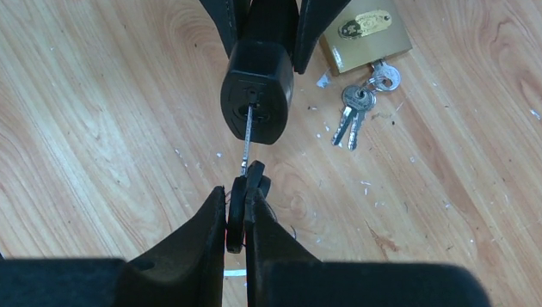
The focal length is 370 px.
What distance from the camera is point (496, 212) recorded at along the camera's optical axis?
0.866 ft

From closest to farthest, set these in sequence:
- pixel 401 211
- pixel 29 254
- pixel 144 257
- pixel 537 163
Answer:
pixel 144 257
pixel 29 254
pixel 401 211
pixel 537 163

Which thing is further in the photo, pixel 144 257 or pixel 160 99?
pixel 160 99

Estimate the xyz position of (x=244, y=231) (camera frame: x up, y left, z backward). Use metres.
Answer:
(-0.022, 0.007, -0.104)

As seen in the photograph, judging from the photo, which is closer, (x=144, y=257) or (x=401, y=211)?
(x=144, y=257)

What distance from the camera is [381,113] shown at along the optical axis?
255mm

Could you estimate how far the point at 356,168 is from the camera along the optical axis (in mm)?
249

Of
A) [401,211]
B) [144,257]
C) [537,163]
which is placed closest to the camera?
[144,257]

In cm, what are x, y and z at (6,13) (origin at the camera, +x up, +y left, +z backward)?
(8.7, 16.4, -21.9)

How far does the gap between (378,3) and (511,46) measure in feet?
0.370

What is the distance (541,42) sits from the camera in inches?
11.12

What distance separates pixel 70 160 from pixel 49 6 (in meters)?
0.099

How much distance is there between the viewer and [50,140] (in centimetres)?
21.7

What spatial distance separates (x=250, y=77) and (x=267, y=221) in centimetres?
5.8

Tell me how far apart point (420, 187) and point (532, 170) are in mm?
88

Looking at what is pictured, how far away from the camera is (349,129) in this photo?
0.250 metres

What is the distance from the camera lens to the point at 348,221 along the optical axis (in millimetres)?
245

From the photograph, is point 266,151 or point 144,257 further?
point 266,151

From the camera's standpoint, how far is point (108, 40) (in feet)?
0.749

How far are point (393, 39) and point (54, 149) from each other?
225 millimetres

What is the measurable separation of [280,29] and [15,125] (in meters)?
0.175

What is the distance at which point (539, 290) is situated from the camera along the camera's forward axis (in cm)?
26.5

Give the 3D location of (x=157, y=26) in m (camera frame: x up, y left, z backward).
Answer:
(0.082, 0.073, -0.234)
